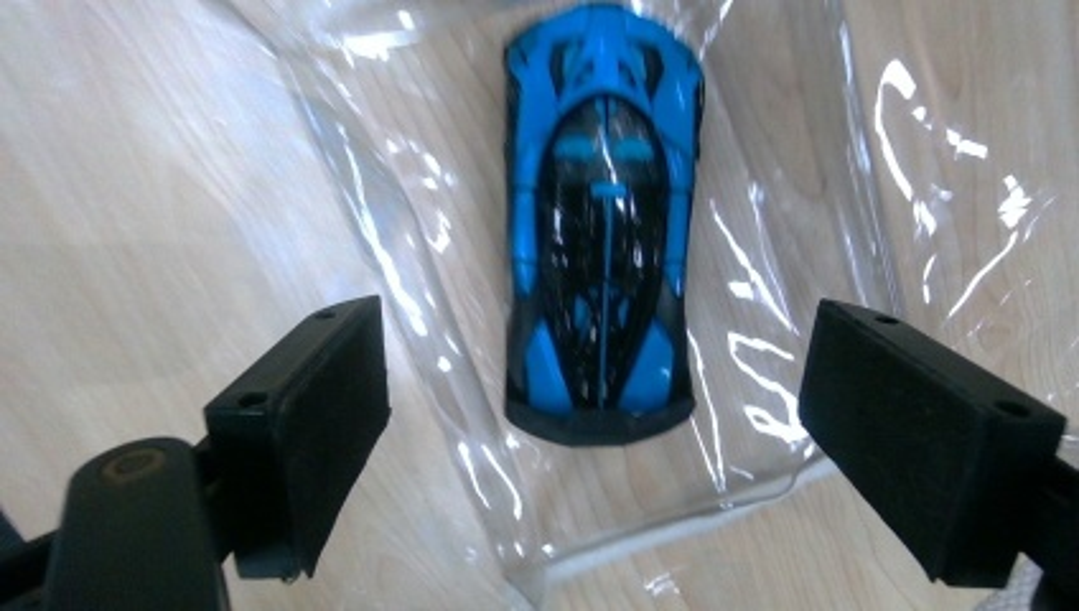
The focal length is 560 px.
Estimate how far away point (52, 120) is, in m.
0.19
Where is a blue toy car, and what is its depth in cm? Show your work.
Pixel: (604, 87)
Edge pixels: (510, 225), (688, 225)
Size in pixels = 688 - 510 = 178 px
Real size ≈ 6.2 cm
Distance = focal length · real size / size in pixels = 560 · 6.2 / 178 = 19.5 cm
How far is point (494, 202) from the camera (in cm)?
21.1
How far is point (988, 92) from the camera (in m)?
0.22
